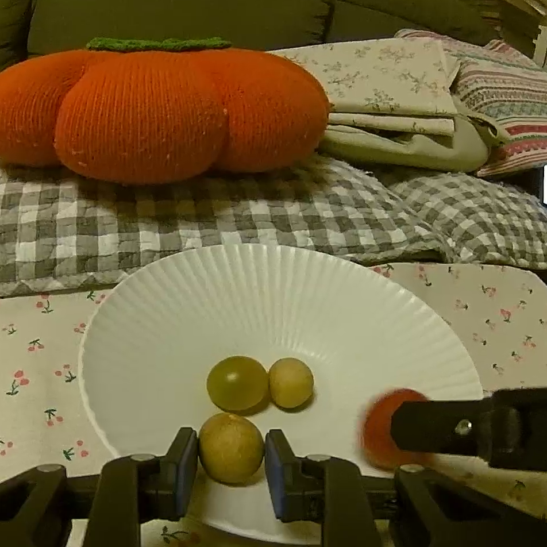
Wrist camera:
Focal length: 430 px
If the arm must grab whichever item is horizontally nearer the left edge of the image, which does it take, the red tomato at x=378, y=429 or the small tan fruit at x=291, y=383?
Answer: the small tan fruit
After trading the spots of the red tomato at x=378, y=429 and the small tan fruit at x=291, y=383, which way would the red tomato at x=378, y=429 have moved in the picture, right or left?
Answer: left
